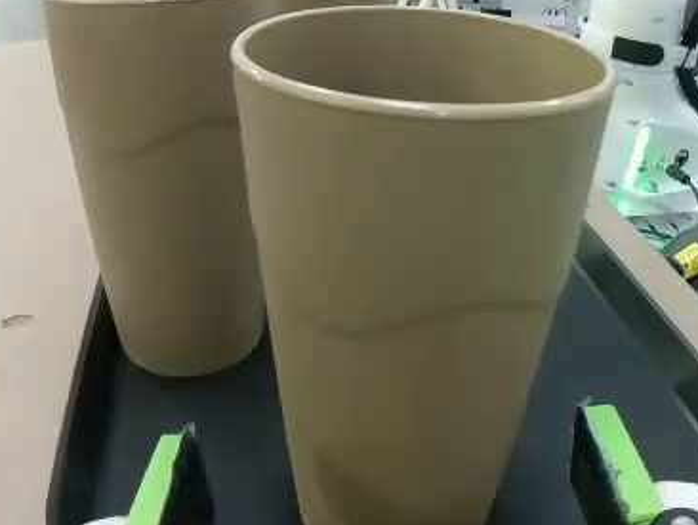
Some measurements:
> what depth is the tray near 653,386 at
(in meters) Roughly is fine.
0.28 m
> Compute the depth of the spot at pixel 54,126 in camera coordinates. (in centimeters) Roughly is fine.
52 cm
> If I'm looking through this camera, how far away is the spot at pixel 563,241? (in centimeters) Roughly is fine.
14 cm
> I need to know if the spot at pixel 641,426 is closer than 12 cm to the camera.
no
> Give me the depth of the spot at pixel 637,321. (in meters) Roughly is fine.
0.31 m
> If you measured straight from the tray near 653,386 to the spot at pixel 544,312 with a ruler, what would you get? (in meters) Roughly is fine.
0.16 m
